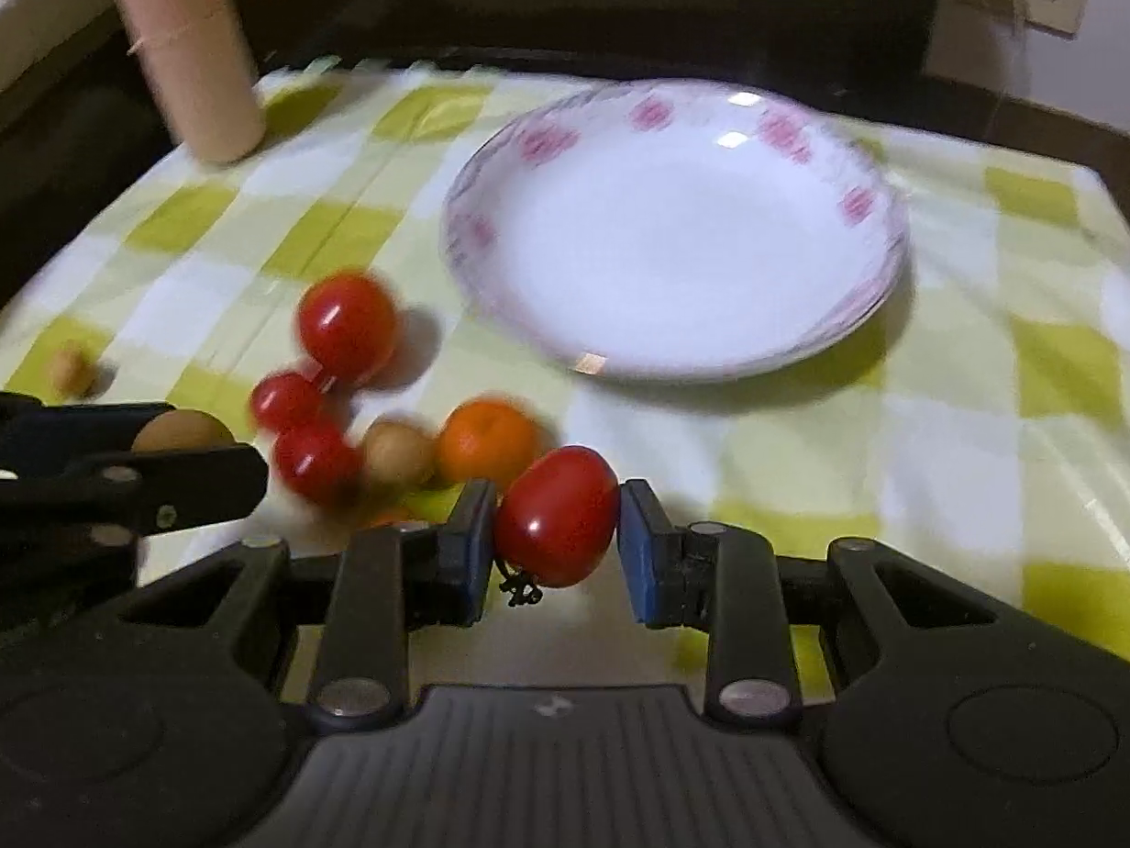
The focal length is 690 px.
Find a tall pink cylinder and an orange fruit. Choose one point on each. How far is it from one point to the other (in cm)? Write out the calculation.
Tall pink cylinder: pixel (181, 12), depth ≈ 29.9 cm
Orange fruit: pixel (490, 439), depth ≈ 21.2 cm
Offset in the image plane ≈ 27.3 cm
Depth offset = 29.9 - 21.2 = 8.7 cm
Straight-line distance = √(offset in the image plane² + depth offset²) = √(27.3² + 8.7²) = 28.7 cm
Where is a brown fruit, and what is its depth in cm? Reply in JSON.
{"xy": [398, 454], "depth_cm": 21.2}
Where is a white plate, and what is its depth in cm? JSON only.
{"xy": [676, 241], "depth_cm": 28.5}
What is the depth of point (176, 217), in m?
0.346
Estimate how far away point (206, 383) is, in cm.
26.3
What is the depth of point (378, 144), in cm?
36.7
